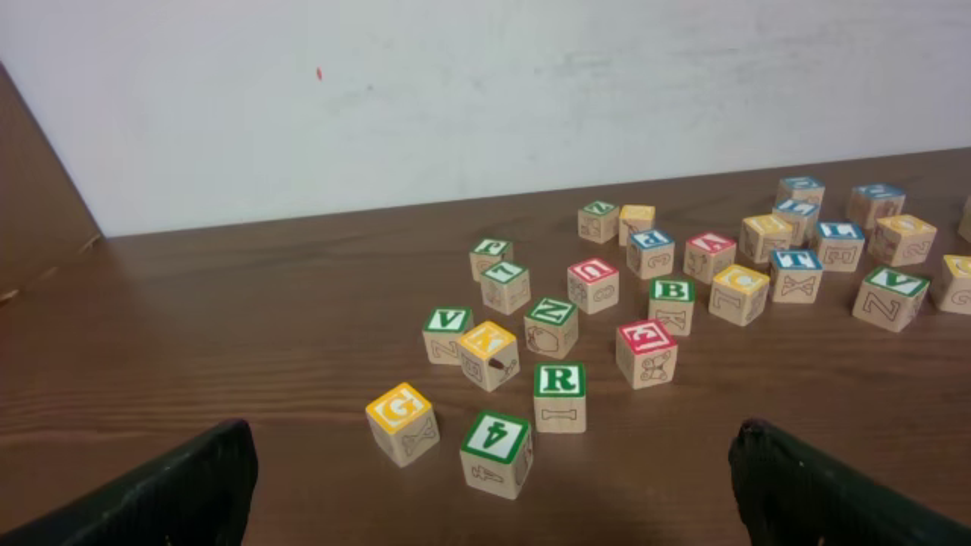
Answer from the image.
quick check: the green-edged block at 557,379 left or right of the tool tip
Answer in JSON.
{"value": "right"}
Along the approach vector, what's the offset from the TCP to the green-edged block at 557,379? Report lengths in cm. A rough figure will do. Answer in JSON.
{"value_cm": 17}
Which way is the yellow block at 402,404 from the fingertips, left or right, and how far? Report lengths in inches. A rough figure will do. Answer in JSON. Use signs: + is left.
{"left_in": 2}
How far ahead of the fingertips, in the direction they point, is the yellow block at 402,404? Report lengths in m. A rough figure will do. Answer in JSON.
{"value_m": 0.16}
